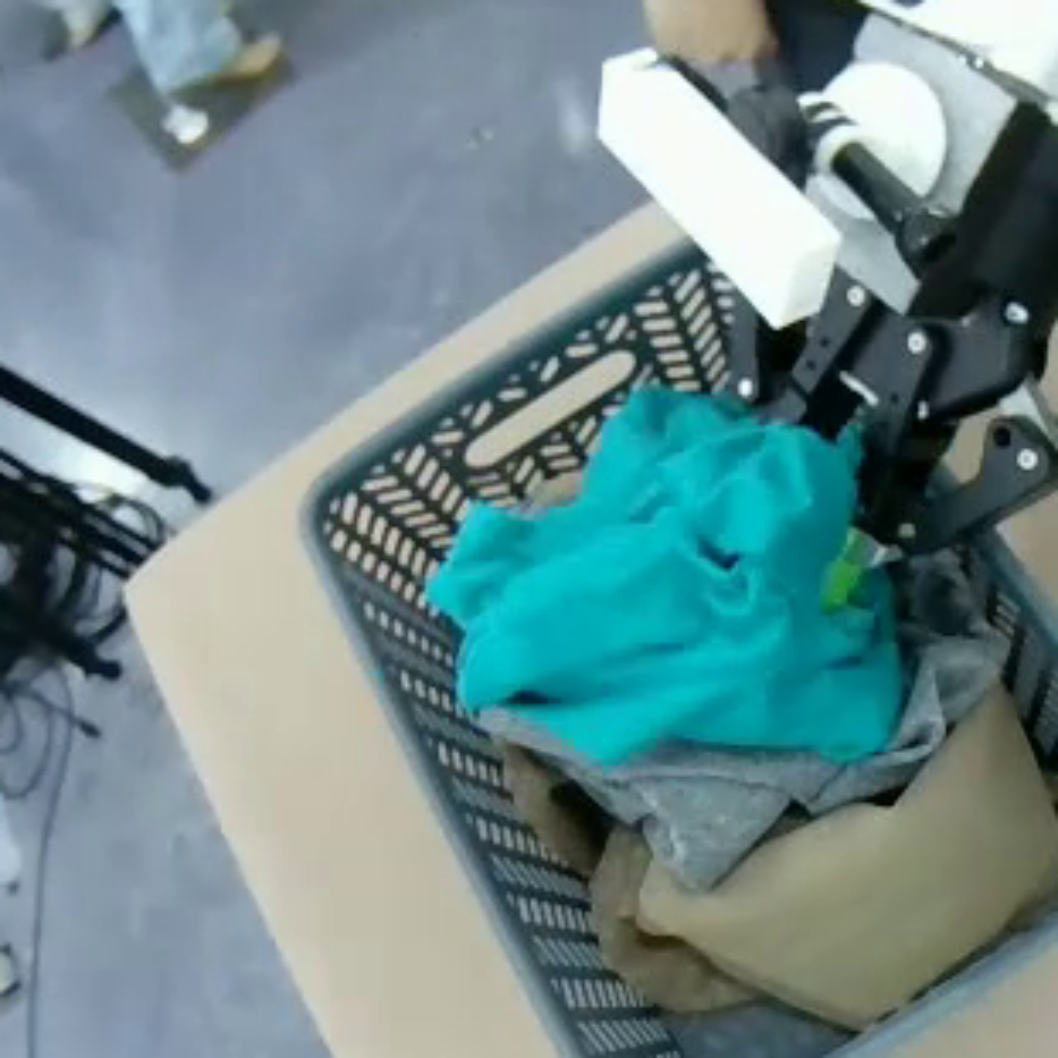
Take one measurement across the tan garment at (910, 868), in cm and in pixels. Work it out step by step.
Physical size ≈ 13.7 cm
Edges: (723, 965), (1050, 797)
Size in the image = √((1050 - 723)² + (965 - 797)²) = 368 px
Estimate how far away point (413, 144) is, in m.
1.789
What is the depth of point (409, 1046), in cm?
54.5
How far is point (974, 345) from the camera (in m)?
0.323
